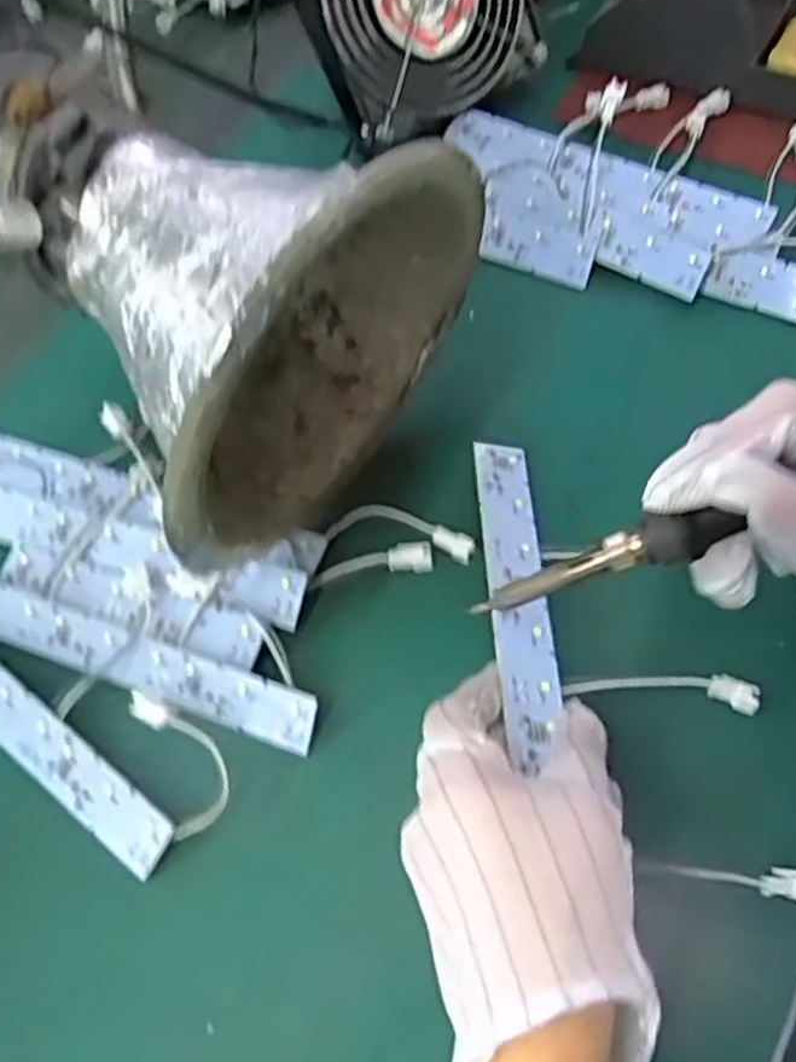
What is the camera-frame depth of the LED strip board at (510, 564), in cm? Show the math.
Edge pixels: (493, 443), (537, 768)
Actual size across the line of sight ≈ 13.6 cm
Size in pixels = √((537 − 493)² + (768 − 443)²) = 328 px
Focal length ≈ 850 px
Distance = focal length × actual size / size in pixels = 850 × 13.6 / 328 = 35.2 cm
